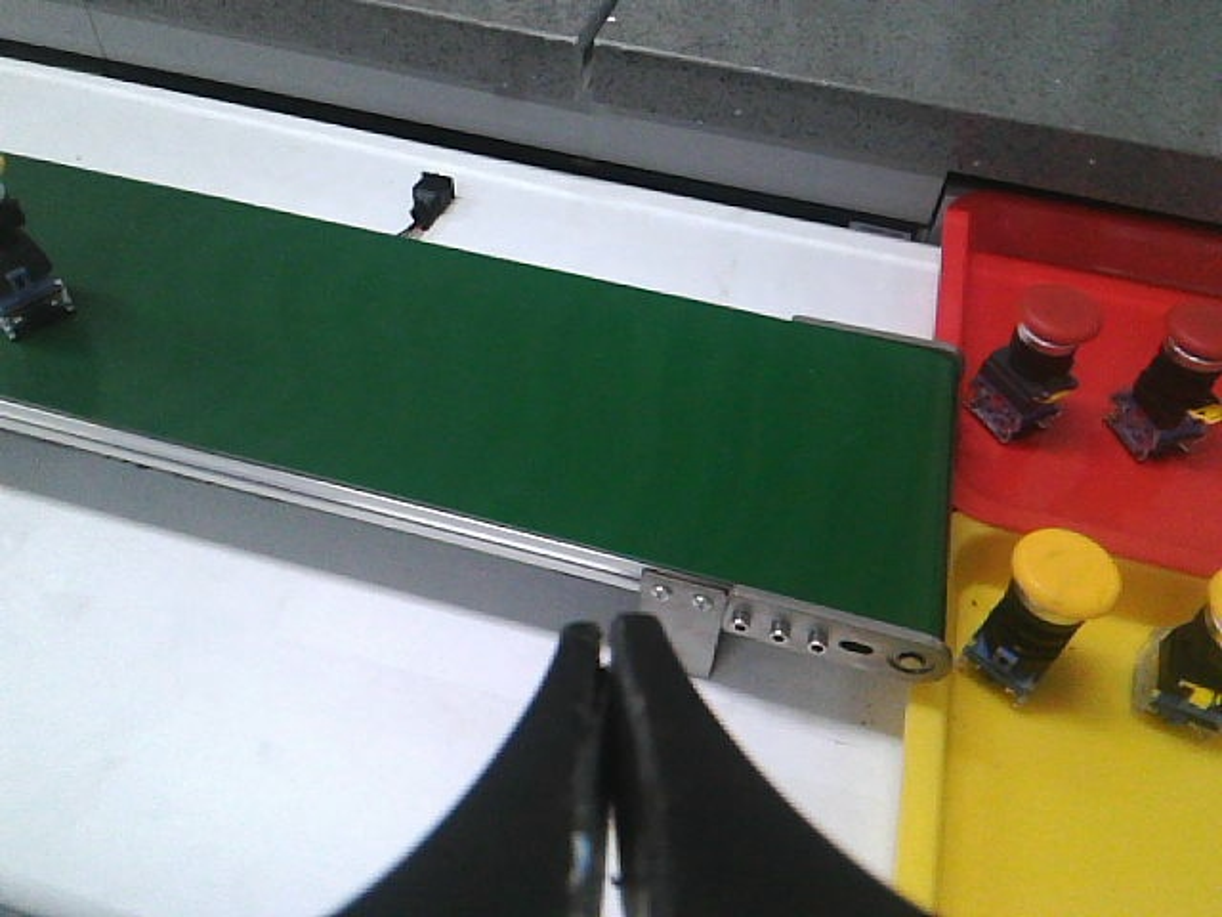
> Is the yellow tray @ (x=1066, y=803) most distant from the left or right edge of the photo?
left
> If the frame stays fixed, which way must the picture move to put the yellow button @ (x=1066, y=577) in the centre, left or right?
left
